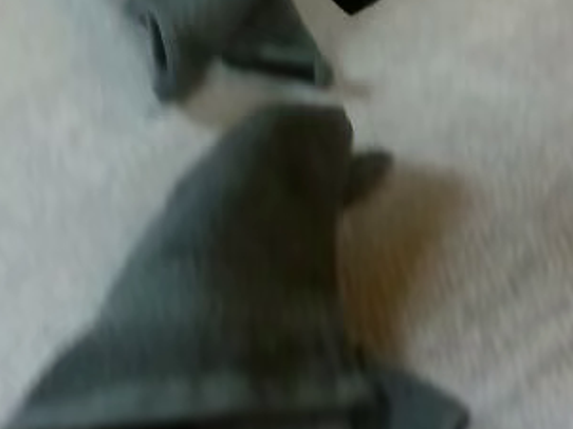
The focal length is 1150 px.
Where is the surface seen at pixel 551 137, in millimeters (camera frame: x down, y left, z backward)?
(-36, -123, -532)

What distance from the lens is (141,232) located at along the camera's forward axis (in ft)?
1.665

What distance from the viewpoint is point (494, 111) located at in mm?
545

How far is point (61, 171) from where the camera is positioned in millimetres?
530

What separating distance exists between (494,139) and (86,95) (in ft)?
0.637

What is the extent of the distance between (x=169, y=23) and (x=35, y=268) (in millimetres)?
149

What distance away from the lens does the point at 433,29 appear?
0.585 m

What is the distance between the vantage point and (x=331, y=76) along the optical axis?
0.565m

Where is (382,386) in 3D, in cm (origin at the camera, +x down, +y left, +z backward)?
(6.8, -3.8, -45.2)

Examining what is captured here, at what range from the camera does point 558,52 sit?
0.570 meters

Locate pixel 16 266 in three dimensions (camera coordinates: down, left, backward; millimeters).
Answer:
(22, 113, -495)

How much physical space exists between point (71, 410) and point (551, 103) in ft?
0.868

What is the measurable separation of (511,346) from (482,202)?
0.078 meters

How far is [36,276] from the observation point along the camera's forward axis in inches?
19.34

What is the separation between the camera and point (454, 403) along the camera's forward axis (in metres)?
0.440

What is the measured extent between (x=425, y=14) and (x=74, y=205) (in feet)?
0.674

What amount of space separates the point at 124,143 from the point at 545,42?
214mm

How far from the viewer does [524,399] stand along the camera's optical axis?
440 millimetres
